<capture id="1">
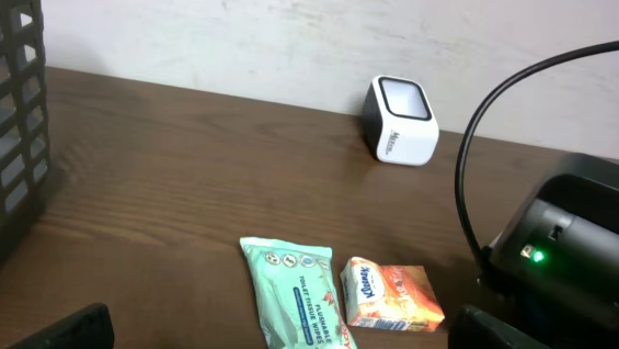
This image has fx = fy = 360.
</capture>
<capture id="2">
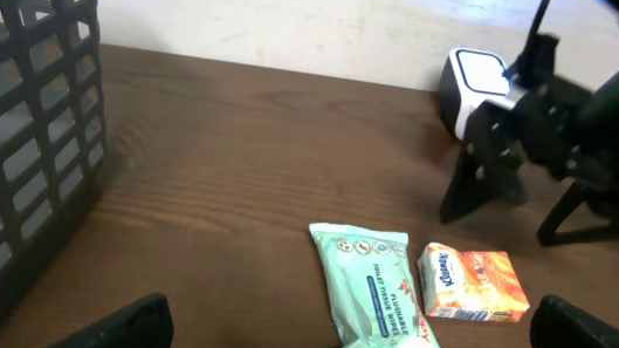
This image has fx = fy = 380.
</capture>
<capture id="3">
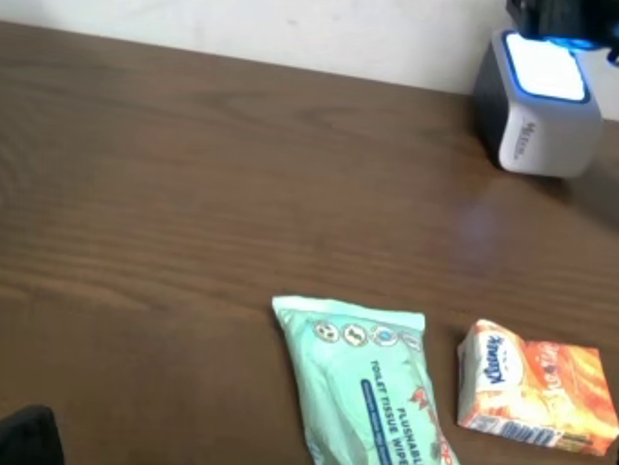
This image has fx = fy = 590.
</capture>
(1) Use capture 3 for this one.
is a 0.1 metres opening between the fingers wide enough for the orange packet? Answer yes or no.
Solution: Yes.
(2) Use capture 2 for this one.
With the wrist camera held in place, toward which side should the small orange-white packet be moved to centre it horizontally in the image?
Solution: Left.
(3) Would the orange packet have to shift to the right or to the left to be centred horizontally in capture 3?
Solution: Left.
